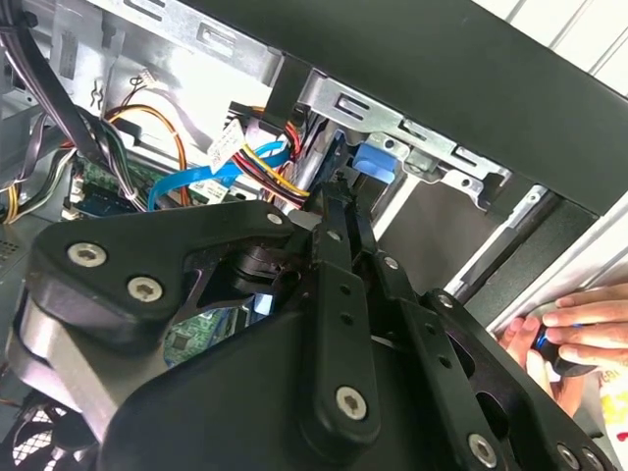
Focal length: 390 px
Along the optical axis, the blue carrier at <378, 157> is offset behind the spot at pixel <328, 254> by 1.6 inches.
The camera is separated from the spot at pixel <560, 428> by 3.3 inches.
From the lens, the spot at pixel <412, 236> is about 10.5 inches away.
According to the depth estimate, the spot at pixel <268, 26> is 4.5 inches from the camera.
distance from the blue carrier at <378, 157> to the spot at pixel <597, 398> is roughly 24.5 inches
